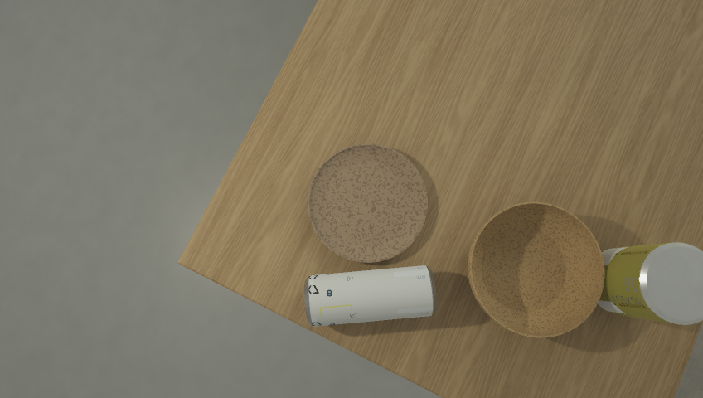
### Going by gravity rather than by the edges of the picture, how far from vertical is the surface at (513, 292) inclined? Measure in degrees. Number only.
90

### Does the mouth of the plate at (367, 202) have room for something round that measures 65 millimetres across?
yes

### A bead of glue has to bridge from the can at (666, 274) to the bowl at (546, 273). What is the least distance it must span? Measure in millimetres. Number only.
3

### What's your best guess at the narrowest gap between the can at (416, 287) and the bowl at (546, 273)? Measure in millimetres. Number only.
37

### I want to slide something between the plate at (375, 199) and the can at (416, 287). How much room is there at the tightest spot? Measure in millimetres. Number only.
12

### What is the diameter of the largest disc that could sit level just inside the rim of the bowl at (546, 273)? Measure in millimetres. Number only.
134

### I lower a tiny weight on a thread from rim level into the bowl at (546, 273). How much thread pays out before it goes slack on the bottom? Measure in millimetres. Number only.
41

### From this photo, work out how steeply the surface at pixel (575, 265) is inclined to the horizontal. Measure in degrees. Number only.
44

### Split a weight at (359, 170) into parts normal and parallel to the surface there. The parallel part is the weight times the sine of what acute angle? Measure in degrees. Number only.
0

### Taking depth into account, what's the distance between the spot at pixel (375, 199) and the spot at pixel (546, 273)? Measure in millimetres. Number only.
205

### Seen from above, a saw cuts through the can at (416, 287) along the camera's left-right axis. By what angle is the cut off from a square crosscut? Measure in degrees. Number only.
85

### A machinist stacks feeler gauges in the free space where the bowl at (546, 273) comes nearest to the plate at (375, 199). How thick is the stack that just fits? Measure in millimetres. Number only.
57

